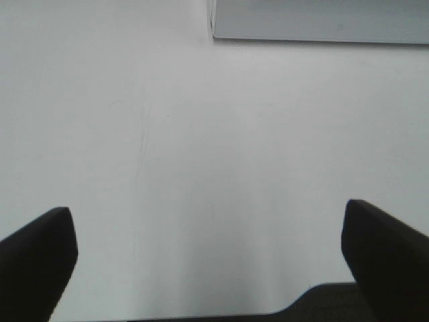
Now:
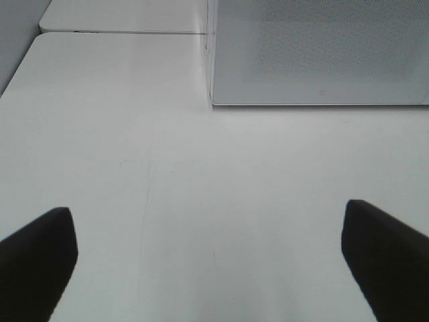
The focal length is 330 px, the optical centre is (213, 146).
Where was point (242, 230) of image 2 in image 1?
[243, 181]
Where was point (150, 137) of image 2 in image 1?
[143, 74]
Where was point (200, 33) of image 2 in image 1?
out of view
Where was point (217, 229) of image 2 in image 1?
[216, 180]
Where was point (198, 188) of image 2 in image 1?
[196, 134]
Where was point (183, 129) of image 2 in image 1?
[180, 65]
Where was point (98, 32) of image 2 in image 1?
out of view
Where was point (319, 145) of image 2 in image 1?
[330, 88]
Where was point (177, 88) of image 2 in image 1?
[173, 15]
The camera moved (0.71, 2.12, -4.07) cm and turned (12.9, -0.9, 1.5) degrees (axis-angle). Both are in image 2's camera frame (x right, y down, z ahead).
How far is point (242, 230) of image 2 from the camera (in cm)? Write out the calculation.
Match in image 1: (243, 181)
Lens distortion: small
With the camera's turn undone = (243, 181) rotated by (-12.9, 0.9, -1.5) degrees = (252, 259)
Shift in y = 259 - 230 = 29 px
Pixels from centre = 259 - 146 = 113 px
Depth = (focal length · move down - pixels from centre · move ahead) / shift = (330 · 2.12 - 113 · (-4.07)) / 29 = (699.6 - (-459.91)) / 29 = 1159.51 / 29 = 40.0 cm
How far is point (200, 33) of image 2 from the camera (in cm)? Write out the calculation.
Match in image 1: out of view, so can't triangulate
Estimated depth ≈ 69.6 cm
